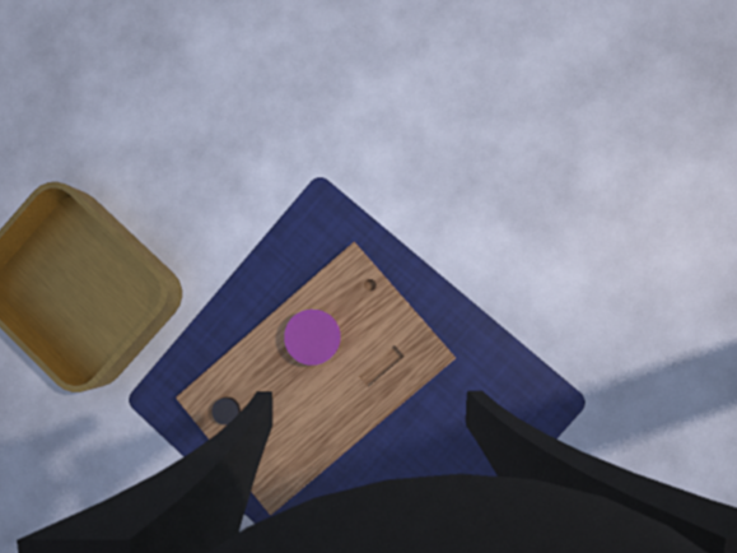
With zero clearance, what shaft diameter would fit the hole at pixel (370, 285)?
About 10 millimeters
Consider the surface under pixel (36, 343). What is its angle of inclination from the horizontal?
About 89 deg
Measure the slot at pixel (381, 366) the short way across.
About 12 millimeters
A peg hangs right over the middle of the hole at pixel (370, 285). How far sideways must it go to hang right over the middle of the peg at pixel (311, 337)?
About 62 millimeters
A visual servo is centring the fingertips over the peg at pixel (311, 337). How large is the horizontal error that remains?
About 50 millimeters
